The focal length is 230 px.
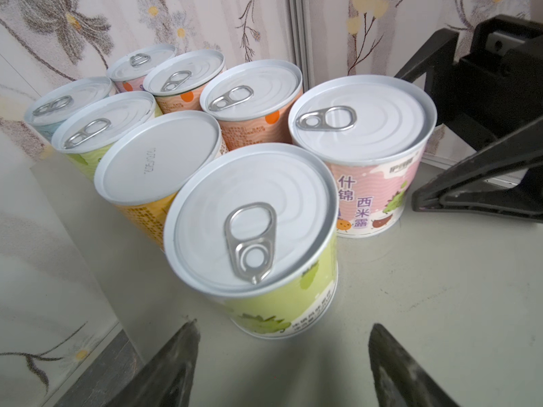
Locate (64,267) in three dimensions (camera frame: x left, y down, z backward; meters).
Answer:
(0.376, 0.109, -0.434)

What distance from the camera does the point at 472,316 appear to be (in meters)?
0.106

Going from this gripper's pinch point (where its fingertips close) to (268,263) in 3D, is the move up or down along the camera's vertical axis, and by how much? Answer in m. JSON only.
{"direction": "up", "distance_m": 0.030}

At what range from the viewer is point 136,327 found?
0.141m

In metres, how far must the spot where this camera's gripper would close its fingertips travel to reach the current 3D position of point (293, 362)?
0.030

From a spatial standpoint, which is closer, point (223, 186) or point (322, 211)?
point (322, 211)

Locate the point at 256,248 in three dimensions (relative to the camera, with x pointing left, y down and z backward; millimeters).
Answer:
(5, 16, -85)

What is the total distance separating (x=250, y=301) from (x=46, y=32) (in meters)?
0.461

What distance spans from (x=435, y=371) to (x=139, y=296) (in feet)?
0.552

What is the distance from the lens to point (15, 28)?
30.3 centimetres

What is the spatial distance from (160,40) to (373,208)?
19.49 inches

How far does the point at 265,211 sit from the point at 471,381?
0.364 ft

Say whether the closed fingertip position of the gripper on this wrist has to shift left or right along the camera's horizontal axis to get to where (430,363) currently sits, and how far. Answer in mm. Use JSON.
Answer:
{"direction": "right", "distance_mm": 68}

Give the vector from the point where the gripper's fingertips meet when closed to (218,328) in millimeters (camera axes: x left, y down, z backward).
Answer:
(34, 16, -36)

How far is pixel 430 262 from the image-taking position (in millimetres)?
125

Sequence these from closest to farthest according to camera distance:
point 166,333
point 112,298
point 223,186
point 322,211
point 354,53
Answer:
point 322,211, point 223,186, point 166,333, point 112,298, point 354,53

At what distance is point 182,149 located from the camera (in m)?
0.136

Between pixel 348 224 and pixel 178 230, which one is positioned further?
pixel 348 224

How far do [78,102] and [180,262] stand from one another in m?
0.212

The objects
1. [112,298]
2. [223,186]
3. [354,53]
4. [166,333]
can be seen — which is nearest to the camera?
[223,186]

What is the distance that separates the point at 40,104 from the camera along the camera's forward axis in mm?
219

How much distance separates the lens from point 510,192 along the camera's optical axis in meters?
0.121

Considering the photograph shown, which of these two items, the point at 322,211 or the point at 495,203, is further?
the point at 495,203

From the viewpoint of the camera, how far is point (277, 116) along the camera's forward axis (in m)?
0.145

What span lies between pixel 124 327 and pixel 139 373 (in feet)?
0.306

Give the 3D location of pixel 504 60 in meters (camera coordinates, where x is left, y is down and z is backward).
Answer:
(-0.134, -0.077, -0.123)

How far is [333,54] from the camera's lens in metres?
0.659
